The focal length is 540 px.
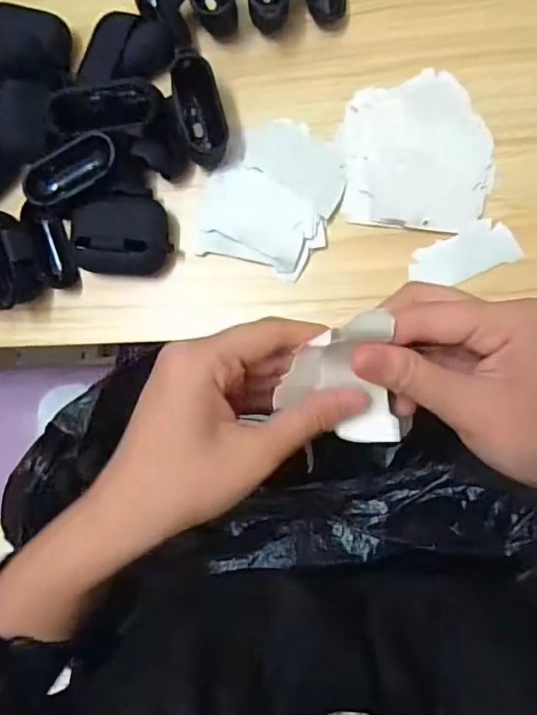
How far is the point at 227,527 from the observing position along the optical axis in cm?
31.9

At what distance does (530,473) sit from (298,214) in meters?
0.217

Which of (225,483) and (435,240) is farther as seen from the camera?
(435,240)

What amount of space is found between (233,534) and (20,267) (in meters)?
0.222

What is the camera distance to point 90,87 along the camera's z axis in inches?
13.68

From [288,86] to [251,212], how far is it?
9.4cm

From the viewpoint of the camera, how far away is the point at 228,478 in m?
0.214

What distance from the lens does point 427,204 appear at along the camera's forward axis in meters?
0.350

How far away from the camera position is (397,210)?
353 millimetres

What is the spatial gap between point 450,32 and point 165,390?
1.038ft

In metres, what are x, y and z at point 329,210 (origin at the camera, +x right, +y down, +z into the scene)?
(0.040, -0.097, 0.356)

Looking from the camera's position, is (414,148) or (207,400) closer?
(207,400)

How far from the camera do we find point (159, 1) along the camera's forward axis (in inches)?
14.61

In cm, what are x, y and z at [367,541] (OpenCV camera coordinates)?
(6.0, 11.2, 33.0)

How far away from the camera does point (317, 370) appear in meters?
0.236

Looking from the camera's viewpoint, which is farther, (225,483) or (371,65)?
(371,65)

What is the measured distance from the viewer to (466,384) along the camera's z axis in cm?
21.7

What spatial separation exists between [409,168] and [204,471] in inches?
9.73

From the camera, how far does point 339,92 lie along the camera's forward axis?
0.365 meters

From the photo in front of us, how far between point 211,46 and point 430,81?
150 millimetres

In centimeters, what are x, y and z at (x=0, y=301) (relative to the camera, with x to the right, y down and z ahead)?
(-17.3, -3.6, 35.0)
